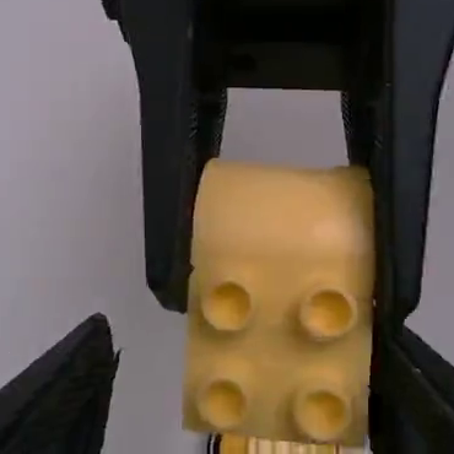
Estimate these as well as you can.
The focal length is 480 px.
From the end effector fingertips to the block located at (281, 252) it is 1.1 in.
